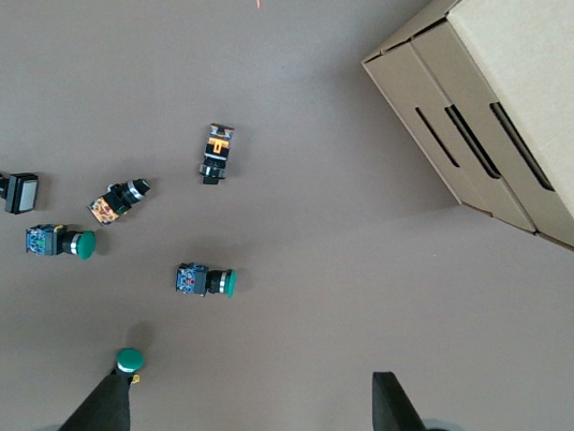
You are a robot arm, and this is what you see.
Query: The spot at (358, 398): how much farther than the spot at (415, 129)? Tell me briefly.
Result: About 12 cm further away.
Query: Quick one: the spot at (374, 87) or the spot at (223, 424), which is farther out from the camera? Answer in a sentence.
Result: It's the spot at (223, 424).
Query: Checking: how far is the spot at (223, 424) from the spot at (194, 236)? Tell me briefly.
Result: Best guess: 31 cm.
